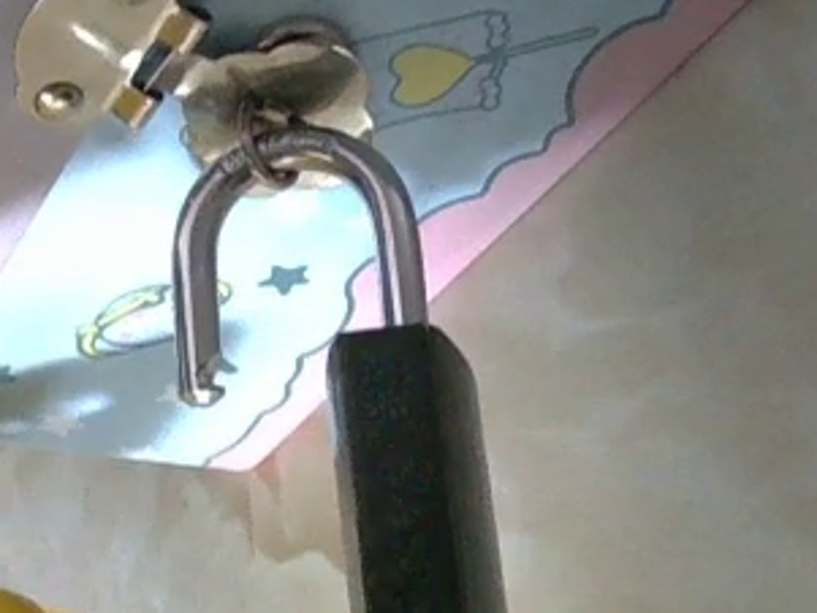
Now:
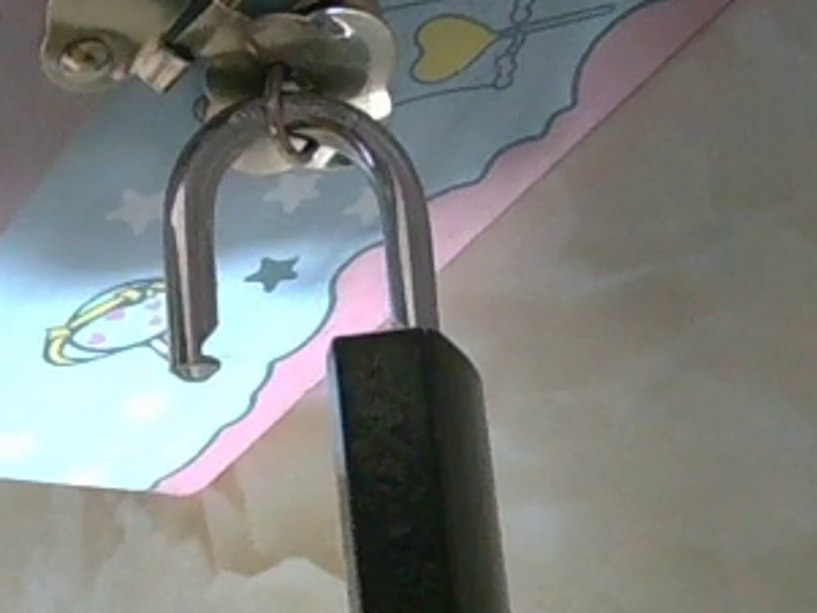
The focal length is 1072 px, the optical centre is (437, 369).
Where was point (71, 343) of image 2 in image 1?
[101, 338]
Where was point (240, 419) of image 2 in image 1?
[277, 407]
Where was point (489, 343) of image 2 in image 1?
[488, 371]
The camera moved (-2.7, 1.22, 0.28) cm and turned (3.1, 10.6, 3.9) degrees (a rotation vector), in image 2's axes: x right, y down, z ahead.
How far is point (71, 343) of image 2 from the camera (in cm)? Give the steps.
Match in image 1: (101, 338)
Lens distortion: small
Without the rotation = (101, 338) rotated by (-3.1, -10.6, -3.9) degrees = (-133, 428)
Disparity in x = -133 - 71 = -204 px
Pixels from centre = -133 - 437 = -570 px
Depth = (focal length * move right - pixels from centre * move ahead) / disparity = (1072 * (-2.7) - (-570) * 0.28) / (-204) = (-2894.4 - (-159.6)) / (-204) = -2734.8 / (-204) = 13.4 cm
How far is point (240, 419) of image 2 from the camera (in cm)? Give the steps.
Match in image 1: (277, 407)
Lens distortion: small
Without the rotation = (277, 407) rotated by (-3.1, -10.6, -3.9) degrees = (70, 487)
Disparity in x = 70 - 240 = -170 px
Pixels from centre = 70 - 437 = -367 px
Depth = (focal length * move right - pixels from centre * move ahead) / disparity = (1072 * (-2.7) - (-367) * 0.28) / (-170) = (-2894.4 - (-102.76)) / (-170) = -2791.64 / (-170) = 16.4 cm
